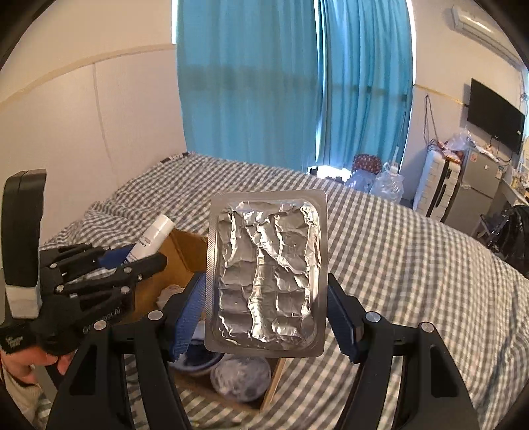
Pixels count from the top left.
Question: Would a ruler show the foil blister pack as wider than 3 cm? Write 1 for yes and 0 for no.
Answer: 1

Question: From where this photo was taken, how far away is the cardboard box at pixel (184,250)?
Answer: 29.9 cm

